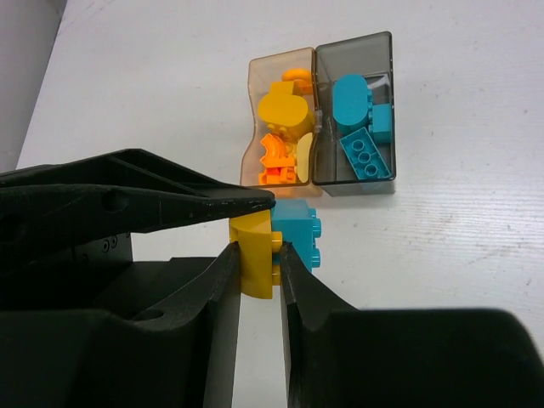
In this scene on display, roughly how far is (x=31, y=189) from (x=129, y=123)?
1.623 ft

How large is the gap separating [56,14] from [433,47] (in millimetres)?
850

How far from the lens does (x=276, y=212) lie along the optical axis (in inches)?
6.14

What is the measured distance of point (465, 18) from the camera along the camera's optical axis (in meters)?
0.38

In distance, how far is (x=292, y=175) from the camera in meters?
0.39

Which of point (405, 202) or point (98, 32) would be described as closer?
point (405, 202)

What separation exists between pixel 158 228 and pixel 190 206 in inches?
0.61

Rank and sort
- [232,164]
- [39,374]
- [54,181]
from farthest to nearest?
1. [232,164]
2. [54,181]
3. [39,374]

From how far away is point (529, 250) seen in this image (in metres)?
0.31

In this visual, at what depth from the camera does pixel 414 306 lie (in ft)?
1.09

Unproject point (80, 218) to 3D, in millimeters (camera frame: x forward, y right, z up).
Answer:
(110, -64, -4)

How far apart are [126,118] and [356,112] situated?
0.39m

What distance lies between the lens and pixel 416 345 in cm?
3.2

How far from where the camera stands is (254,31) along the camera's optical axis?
1.598ft

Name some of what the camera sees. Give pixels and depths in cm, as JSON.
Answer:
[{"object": "containers", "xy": [256, 81], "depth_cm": 40.4}, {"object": "yellow lego", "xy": [253, 242], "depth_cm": 13.7}, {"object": "teal lego", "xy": [298, 233], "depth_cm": 14.7}]

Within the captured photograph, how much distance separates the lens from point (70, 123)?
1.988ft

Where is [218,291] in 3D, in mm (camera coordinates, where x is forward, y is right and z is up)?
(91, -15, -23)

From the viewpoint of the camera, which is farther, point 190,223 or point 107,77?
point 107,77
